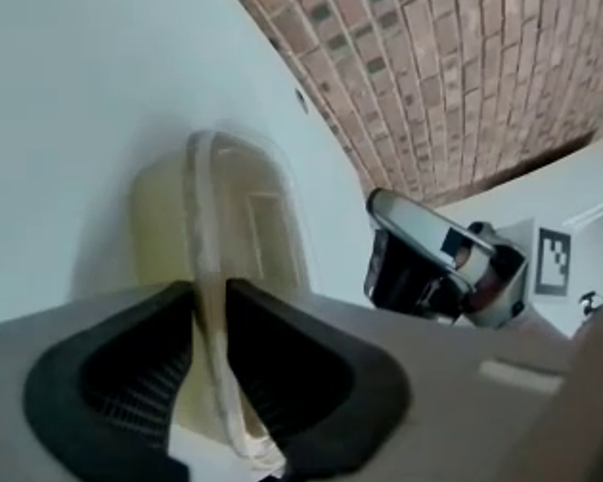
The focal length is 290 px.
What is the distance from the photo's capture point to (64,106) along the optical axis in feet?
0.34

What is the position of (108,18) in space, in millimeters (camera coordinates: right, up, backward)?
(-128, 150, -127)

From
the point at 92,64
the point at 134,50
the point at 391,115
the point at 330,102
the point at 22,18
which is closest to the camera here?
the point at 22,18

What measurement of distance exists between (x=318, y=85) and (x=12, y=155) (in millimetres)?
664

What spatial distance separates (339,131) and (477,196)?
903 millimetres

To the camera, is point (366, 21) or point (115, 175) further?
point (366, 21)

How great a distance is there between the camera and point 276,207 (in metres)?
0.21

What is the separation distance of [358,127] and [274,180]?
0.69 m

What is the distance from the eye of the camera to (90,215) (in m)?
0.12

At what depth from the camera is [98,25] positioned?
0.12m

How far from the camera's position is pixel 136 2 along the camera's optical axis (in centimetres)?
15.3

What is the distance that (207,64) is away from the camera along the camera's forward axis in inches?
9.58

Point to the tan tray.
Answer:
[249,217]

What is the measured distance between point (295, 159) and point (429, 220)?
0.829 feet

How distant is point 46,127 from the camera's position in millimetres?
94

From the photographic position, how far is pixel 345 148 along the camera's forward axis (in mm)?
911

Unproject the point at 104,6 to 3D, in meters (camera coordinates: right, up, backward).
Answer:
(-0.131, 0.158, -0.122)
